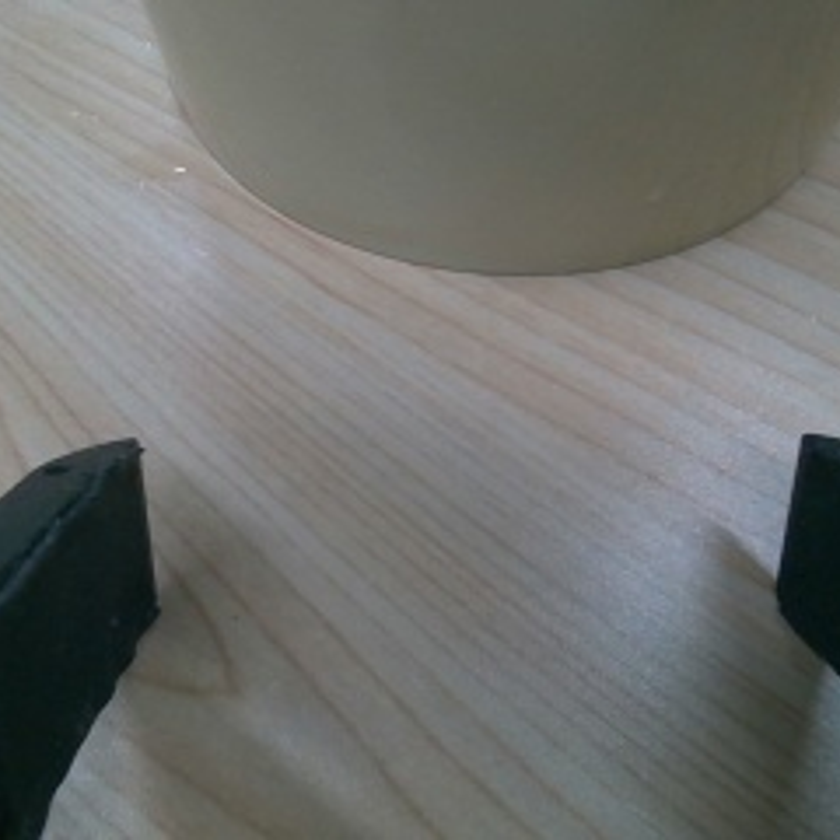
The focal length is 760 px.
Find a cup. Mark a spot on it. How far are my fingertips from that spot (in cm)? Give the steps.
Where the fingertips would meet: at (457, 478), depth ≈ 11.2 cm
Cup: at (488, 134), depth ≈ 10.0 cm
Ahead = object depth − fingertip depth = 10.0 − 11.2 = -1.2 cm
Right of the fingertips ≈ 0.3 cm
Down from the fingertips ≈ -4.6 cm
Straight-line distance = √(ahead² + right² + down²) = √((-1.2)² + 0.3² + (-4.6)²) = 4.8 cm
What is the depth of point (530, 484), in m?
0.108
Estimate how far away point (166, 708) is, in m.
0.094
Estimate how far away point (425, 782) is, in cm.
9.0
